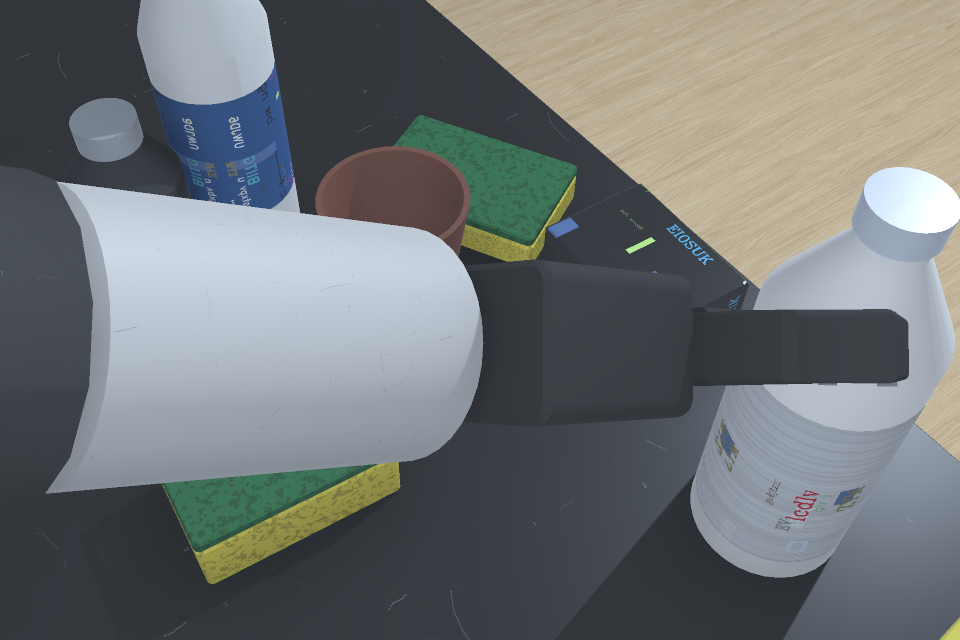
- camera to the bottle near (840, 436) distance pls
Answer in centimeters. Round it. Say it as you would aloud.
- Thirty-six centimetres.
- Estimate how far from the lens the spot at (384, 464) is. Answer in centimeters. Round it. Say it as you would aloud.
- Forty-five centimetres.
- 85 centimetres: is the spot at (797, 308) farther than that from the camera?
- No.
